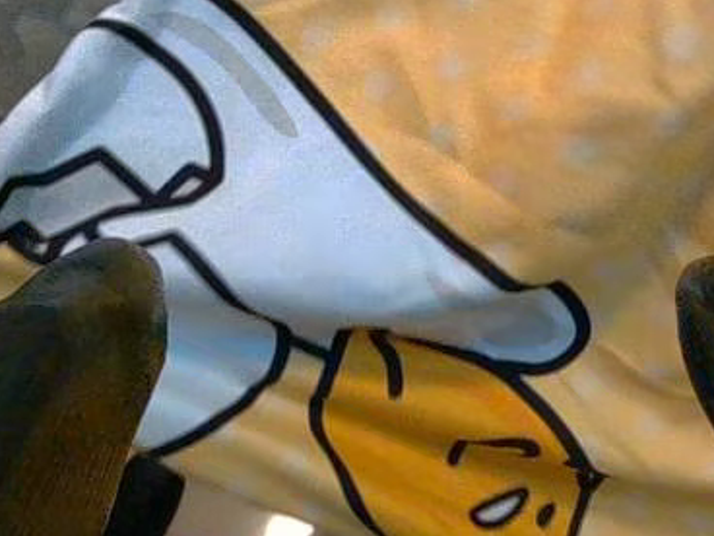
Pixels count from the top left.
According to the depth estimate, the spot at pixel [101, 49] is 10.1 inches from the camera.
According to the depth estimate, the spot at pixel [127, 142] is 10.4 inches from the camera.
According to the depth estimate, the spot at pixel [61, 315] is 3.0 inches from the camera.
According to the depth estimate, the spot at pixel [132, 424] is 3.8 inches from the camera.
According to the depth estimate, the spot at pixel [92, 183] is 10.6 inches from the camera.
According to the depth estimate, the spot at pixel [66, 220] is 10.7 inches from the camera.
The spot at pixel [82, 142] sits 10.5 inches from the camera.
